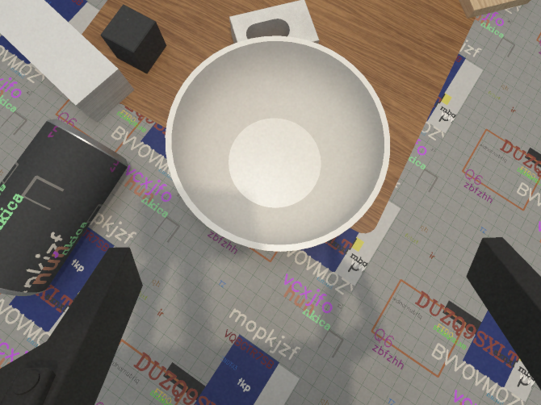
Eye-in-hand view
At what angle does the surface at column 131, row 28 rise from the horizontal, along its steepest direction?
0 degrees.
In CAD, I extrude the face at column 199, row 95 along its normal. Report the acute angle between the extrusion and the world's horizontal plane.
11 degrees.
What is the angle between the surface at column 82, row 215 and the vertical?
14 degrees.
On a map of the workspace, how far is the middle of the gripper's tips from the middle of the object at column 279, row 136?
8.4 centimetres.
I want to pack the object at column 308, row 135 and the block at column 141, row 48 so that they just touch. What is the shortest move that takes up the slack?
7.1 centimetres.
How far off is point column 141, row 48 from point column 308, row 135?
16.6 centimetres.
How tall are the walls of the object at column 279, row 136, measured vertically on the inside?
6.9 centimetres.
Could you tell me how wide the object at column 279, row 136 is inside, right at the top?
15.3 centimetres.
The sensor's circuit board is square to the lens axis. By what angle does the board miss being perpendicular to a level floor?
82 degrees.
